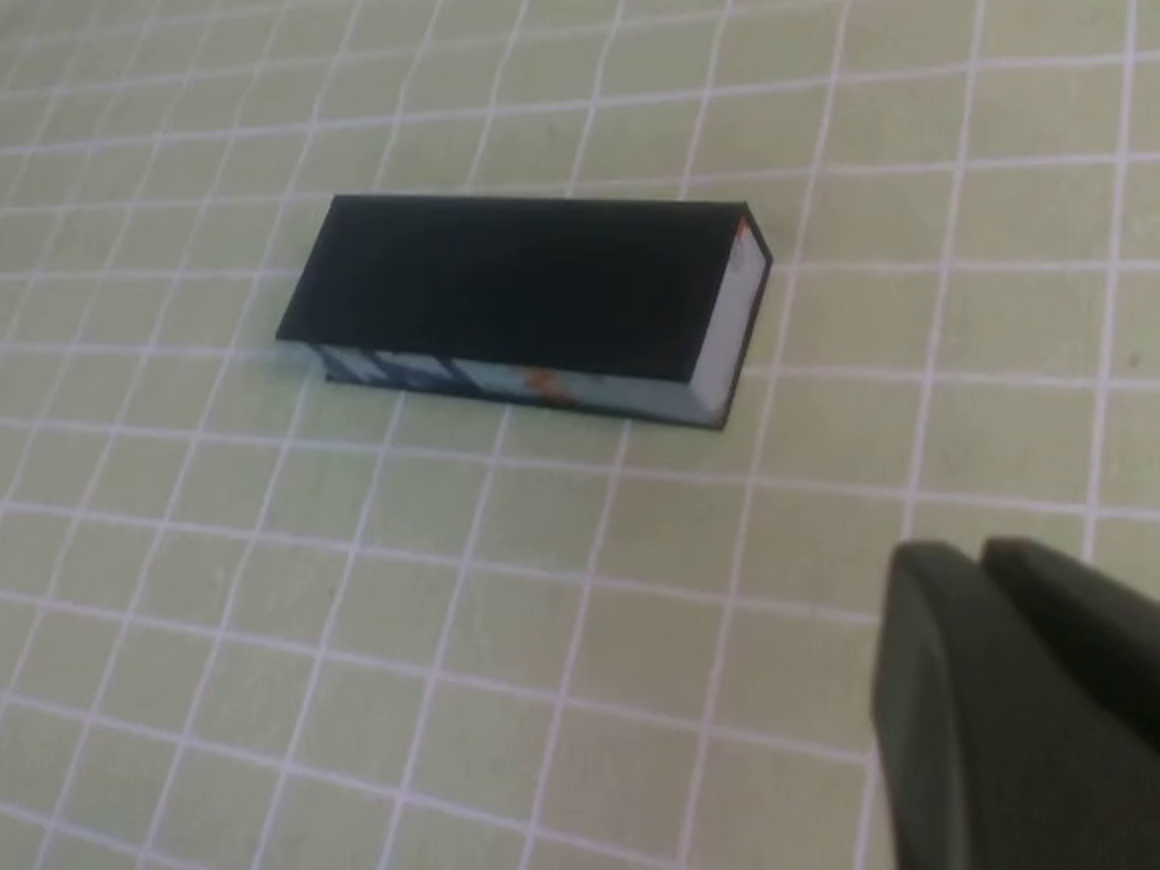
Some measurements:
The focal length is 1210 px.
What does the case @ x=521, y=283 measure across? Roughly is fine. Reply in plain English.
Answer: roughly 7 cm
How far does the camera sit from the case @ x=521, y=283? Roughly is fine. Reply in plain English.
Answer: 42 cm.
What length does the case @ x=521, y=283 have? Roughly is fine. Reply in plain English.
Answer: Maybe 17 cm.
